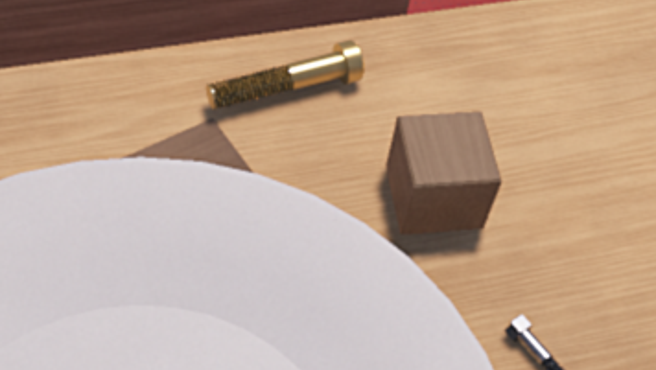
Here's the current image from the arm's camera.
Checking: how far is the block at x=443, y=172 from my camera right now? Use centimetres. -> Estimated at 41 centimetres.
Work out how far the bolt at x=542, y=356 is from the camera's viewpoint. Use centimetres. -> About 40 centimetres from the camera.
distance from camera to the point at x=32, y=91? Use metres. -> Roughly 0.46 metres.
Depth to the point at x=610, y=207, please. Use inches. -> 18 inches.
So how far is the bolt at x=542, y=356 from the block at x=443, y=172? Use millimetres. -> They're about 80 millimetres apart.
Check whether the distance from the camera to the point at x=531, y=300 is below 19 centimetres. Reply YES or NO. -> NO.
